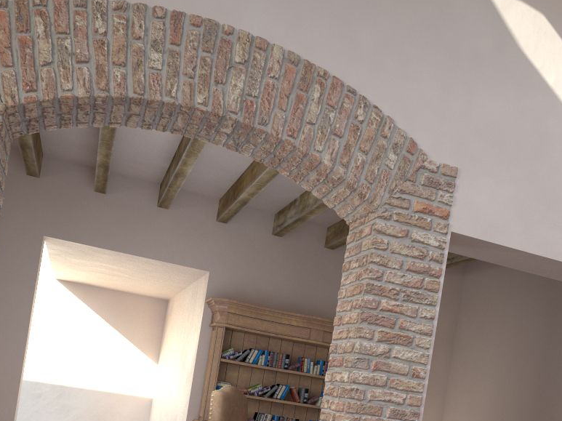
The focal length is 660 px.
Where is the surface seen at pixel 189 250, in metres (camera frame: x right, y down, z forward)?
(-0.83, 0.36, 6.15)

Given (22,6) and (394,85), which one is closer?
(22,6)

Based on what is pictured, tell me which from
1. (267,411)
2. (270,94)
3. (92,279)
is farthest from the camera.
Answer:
(92,279)

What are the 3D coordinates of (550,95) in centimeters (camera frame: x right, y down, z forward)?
(154, -64, 400)

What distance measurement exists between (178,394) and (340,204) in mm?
3574

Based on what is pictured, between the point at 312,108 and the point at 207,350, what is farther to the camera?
the point at 207,350

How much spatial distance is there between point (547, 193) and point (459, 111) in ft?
2.29

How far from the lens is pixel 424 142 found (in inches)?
146

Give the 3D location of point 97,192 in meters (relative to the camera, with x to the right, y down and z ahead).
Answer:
(-1.58, -0.13, 6.03)

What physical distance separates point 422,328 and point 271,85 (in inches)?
56.1

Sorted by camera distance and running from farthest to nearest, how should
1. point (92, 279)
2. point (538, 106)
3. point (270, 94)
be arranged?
point (92, 279) → point (538, 106) → point (270, 94)

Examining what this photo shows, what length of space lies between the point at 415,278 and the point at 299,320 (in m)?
2.59

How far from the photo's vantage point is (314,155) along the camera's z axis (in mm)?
3474

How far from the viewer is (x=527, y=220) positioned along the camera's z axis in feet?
12.5

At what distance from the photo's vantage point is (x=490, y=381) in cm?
595

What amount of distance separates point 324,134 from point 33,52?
1.34m

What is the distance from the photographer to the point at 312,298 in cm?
640

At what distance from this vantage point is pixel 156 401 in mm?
8084

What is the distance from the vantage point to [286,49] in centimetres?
356

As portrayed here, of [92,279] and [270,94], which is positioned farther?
[92,279]

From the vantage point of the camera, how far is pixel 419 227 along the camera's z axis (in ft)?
11.7

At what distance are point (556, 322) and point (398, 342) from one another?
2.57 metres

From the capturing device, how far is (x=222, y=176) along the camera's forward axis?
5.66 m
